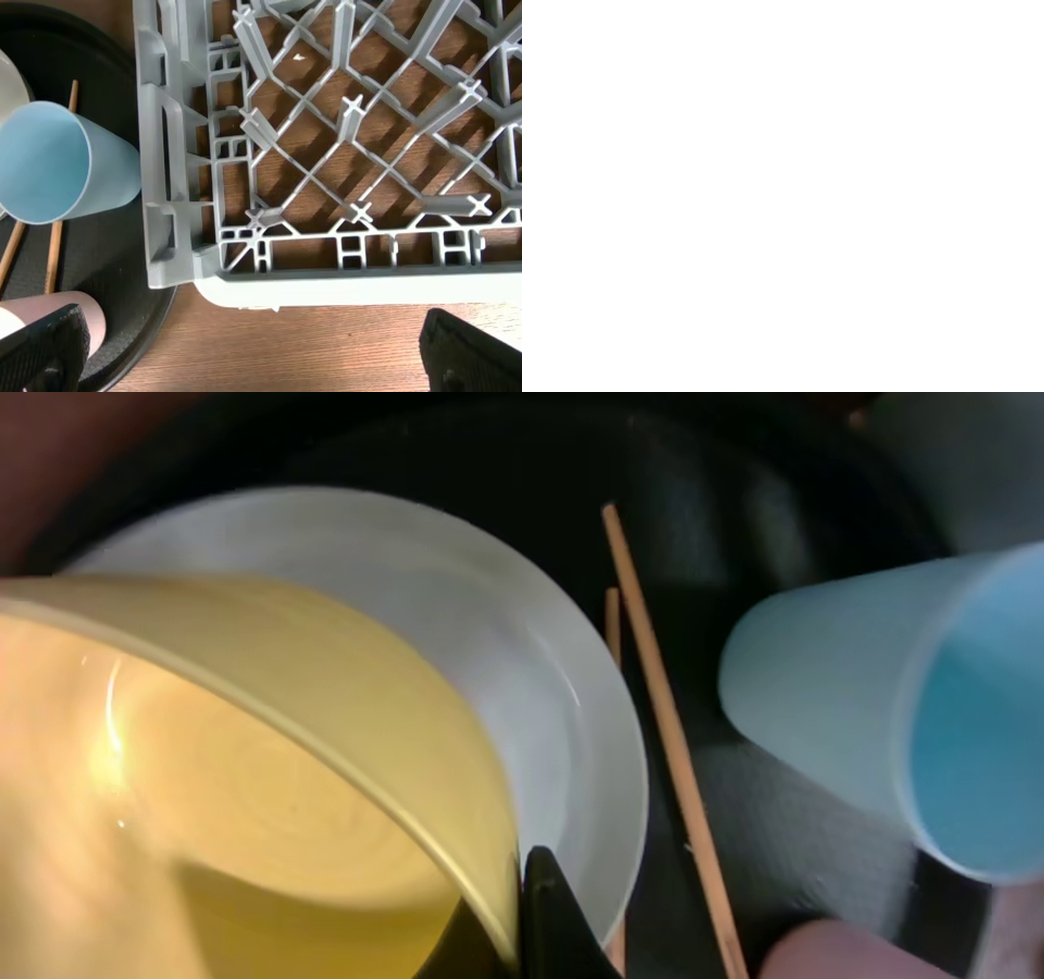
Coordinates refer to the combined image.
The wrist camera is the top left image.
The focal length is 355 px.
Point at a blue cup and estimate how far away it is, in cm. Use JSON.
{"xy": [60, 164], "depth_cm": 27.0}
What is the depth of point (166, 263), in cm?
19.1
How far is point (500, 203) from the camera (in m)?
0.237
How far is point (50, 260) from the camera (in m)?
0.309
